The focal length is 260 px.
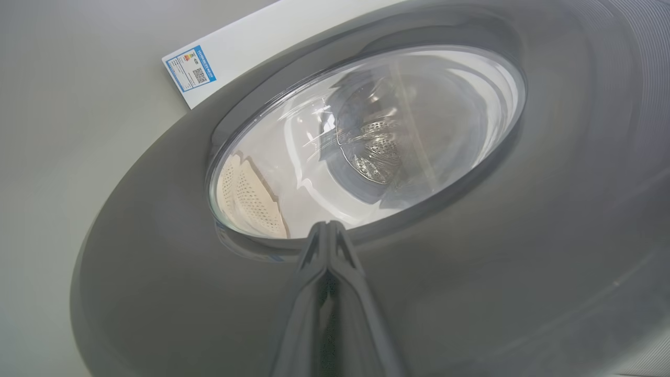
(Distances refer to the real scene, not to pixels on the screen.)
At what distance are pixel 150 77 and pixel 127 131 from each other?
126 millimetres

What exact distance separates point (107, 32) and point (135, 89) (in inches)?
4.12

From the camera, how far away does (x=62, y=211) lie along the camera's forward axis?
35.9 centimetres

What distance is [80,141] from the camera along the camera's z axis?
0.387 meters

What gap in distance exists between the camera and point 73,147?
37.9cm

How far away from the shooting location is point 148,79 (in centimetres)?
49.1

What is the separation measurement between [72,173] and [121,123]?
0.380ft

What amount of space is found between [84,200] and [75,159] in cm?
6.5

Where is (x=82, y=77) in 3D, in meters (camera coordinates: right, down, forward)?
(-0.419, -0.175, 0.394)

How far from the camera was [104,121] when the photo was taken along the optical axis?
0.419 metres

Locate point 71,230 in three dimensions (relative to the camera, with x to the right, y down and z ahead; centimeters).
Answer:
(-40.3, 7.1, 36.5)

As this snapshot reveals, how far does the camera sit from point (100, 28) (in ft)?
1.374

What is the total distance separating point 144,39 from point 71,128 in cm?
23.1

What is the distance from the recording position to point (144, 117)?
478mm

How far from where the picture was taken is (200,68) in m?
0.503

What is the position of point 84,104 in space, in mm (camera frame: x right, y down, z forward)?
(-413, -130, 394)

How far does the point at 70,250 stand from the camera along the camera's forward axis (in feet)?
1.187
